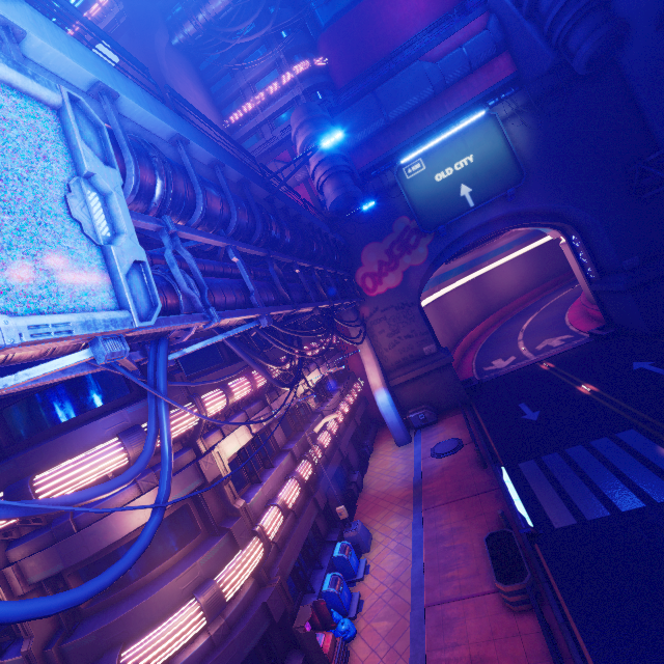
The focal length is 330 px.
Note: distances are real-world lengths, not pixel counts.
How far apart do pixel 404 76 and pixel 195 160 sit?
24644 mm

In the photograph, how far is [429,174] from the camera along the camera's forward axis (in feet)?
79.7

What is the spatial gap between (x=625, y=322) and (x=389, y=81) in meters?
25.6

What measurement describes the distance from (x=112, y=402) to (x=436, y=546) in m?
12.8

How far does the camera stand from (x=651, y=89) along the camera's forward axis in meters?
20.3

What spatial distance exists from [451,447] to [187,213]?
18827mm

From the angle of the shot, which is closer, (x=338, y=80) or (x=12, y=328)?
(x=12, y=328)

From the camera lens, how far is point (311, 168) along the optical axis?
23.7 metres

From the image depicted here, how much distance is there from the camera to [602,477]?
42.2 ft

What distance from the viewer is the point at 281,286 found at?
11.5 meters

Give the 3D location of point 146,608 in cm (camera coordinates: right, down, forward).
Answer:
(-471, 703, 845)

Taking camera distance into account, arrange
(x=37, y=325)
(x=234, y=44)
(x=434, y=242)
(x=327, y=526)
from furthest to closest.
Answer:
(x=234, y=44) > (x=434, y=242) > (x=327, y=526) > (x=37, y=325)

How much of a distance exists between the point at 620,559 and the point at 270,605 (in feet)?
34.2

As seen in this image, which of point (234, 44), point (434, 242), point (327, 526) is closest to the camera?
point (327, 526)

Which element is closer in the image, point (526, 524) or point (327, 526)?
point (526, 524)

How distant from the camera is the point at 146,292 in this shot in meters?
4.57

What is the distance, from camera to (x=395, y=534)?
589 inches

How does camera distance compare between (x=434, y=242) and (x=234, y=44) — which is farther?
(x=234, y=44)

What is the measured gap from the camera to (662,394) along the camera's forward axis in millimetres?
16000

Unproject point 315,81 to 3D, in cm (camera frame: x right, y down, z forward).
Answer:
(-173, -2696, 3572)

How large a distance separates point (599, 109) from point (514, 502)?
25317 mm

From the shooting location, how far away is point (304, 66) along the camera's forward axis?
35.2 meters

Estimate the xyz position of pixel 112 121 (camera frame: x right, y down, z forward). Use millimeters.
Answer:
(-3909, -3742, 5914)
